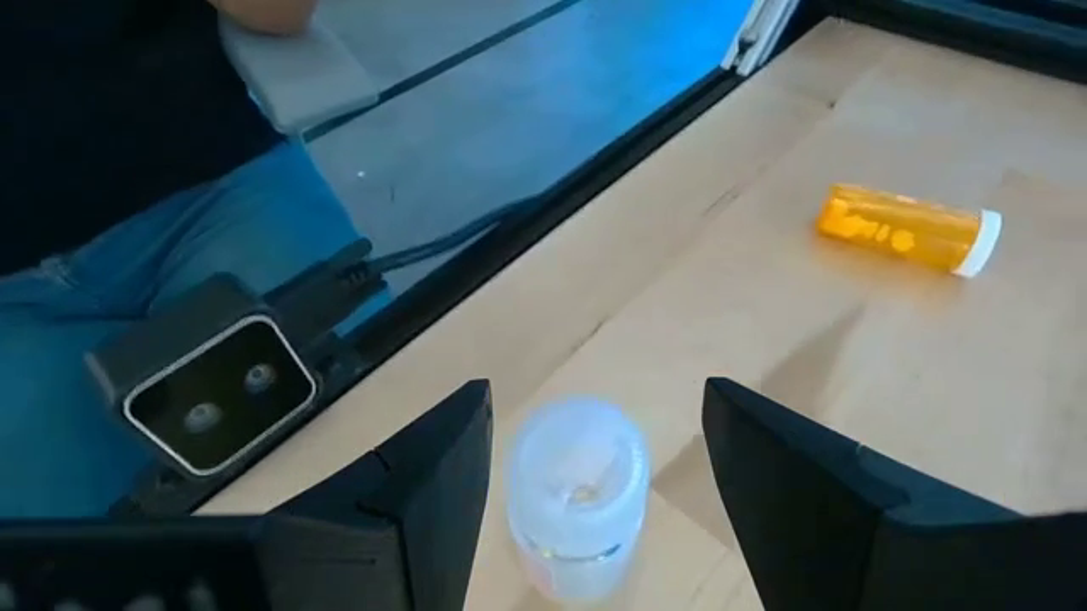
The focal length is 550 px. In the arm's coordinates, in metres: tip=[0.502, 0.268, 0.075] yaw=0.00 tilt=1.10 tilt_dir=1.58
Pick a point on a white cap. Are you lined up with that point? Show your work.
White cap: at (987, 238)
Going straight down, the gripper lands at: (604, 433)
Error right in the picture ≈ 0.155 m
Error up in the picture ≈ 0.102 m
Picture right, in the arm's axes = (cos(yaw), sin(yaw)) = (cos(0.00), sin(0.00)) = (1.000, 0.000)
Picture up, in the arm's axes = (-sin(yaw), cos(yaw)) = (0.000, 1.000)
Move = error right × picture right + error up × picture up = 0.155 × (1.000, 0.000) + 0.102 × (0.000, 1.000) = (0.155, 0.102) m
Target = tip + move = (0.502, 0.268) + (0.155, 0.102) = (0.657, 0.370) m
Length of the move = √(0.155² + 0.102²) = 0.186 m
Lined up (within 0.02 m)? 0.186 ≥ 0.02, so no
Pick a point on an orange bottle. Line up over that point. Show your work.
Orange bottle: at (941, 236)
Going straight down, the gripper lands at: (604, 433)
Error right in the picture ≈ 0.143 m
Error up in the picture ≈ 0.108 m
Picture right, in the arm's axes = (cos(yaw), sin(yaw)) = (cos(0.00), sin(0.00)) = (1.000, 0.000)
Picture up, in the arm's axes = (-sin(yaw), cos(yaw)) = (0.000, 1.000)
Move = error right × picture right + error up × picture up = 0.143 × (1.000, 0.000) + 0.108 × (0.000, 1.000) = (0.143, 0.108) m
Target = tip + move = (0.502, 0.268) + (0.143, 0.108) = (0.645, 0.376) m
Length of the move = √(0.143² + 0.108²) = 0.179 m
Lined up already (within 0.02 m)? 0.179 ≥ 0.02, so no
